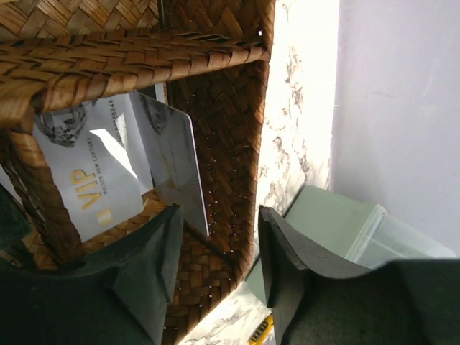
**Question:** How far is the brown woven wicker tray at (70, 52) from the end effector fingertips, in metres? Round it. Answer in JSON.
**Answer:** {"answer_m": 0.10}

